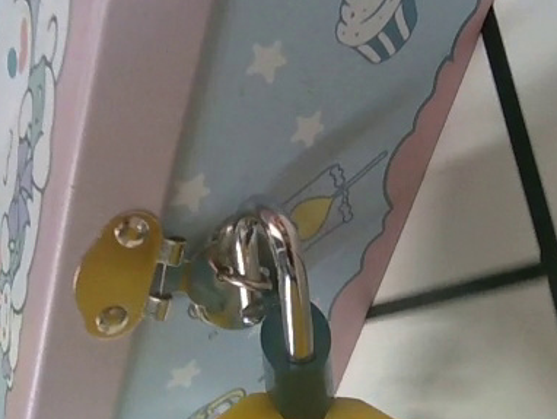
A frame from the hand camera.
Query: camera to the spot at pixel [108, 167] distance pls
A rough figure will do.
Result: About 8 centimeters.
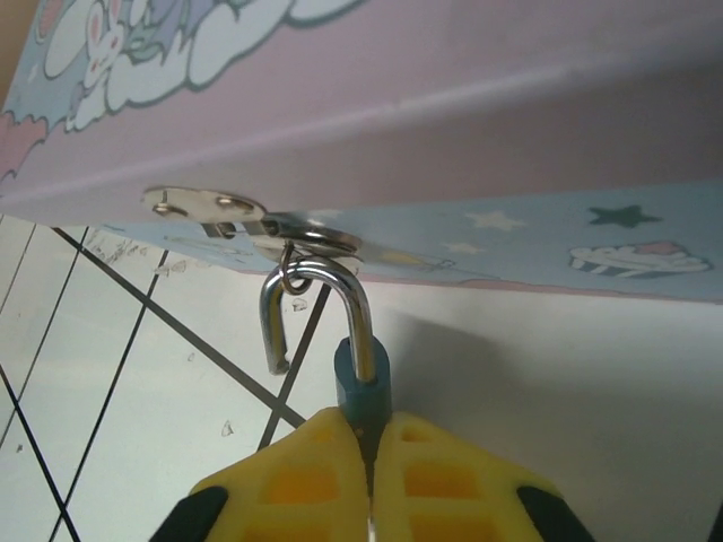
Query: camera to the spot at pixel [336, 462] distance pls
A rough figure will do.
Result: About 7 centimeters.
